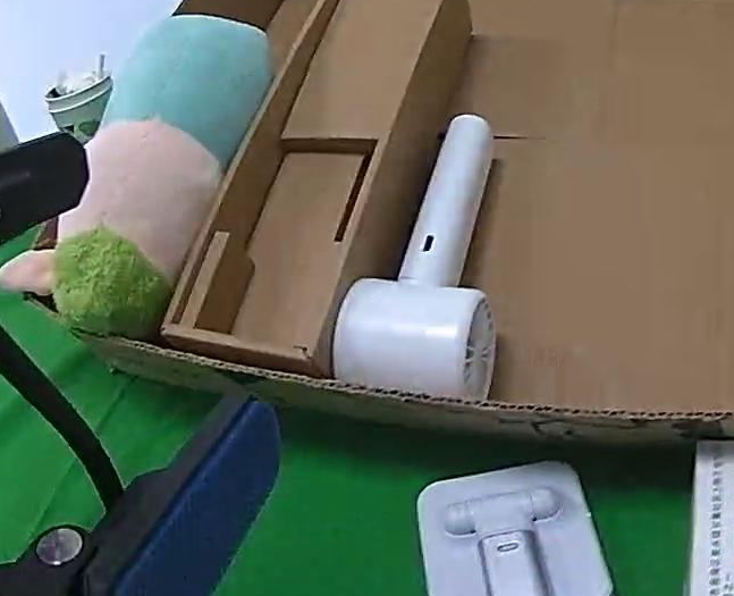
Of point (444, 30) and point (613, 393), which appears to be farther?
point (444, 30)

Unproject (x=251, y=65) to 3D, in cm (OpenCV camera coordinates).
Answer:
(-7.5, -13.5, 40.3)

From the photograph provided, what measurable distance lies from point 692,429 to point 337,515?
0.538ft

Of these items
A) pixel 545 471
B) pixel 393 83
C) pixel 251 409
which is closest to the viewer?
pixel 251 409

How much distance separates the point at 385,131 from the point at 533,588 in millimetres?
244

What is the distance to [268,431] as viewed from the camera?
0.357 ft

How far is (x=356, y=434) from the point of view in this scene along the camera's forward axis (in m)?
0.349

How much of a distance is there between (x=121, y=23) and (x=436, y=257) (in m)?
1.893

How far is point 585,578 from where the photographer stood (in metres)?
0.249

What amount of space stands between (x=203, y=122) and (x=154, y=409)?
16.6cm

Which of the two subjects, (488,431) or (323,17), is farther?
(323,17)

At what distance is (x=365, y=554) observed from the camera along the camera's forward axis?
300 millimetres

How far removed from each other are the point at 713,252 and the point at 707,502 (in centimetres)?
15.3

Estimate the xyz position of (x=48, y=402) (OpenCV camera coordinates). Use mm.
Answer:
(-78, 27, 156)

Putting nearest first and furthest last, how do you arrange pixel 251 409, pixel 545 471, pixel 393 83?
pixel 251 409
pixel 545 471
pixel 393 83

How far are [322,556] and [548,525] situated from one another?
102mm

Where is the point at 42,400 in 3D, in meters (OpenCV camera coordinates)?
(-0.079, 0.026, 0.154)

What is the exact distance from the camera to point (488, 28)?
1.569 feet

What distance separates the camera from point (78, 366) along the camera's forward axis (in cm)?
44.0

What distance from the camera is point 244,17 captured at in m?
0.526

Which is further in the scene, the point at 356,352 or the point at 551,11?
the point at 551,11

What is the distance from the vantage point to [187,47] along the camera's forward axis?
392 mm

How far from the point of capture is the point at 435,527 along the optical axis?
0.932 feet
